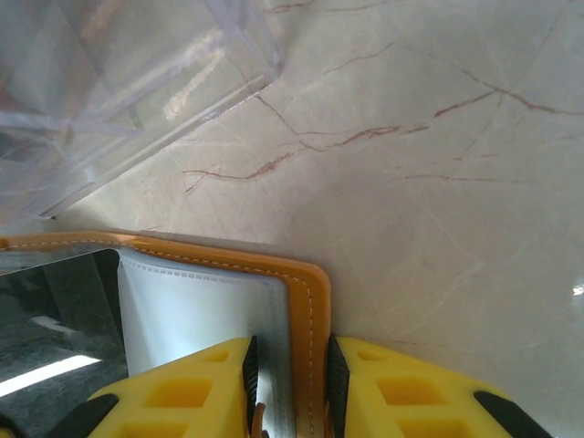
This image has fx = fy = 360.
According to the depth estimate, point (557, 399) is seven centimetres from the camera.
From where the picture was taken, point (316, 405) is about nine centimetres away.
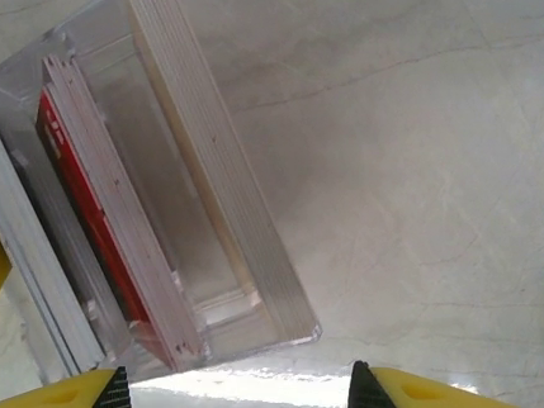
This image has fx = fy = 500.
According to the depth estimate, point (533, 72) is seventeen centimetres from the camera.
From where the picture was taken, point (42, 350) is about twenty-one centimetres away.
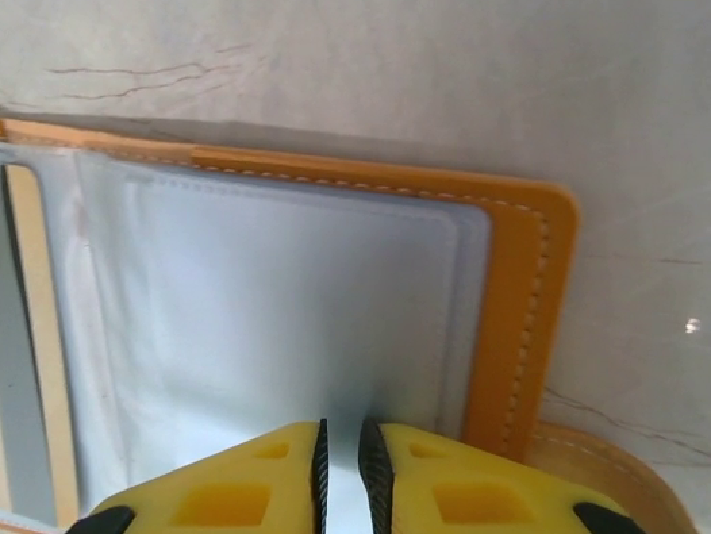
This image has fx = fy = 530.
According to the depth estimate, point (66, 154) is nine centimetres from the camera.
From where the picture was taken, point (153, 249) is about nine centimetres away.
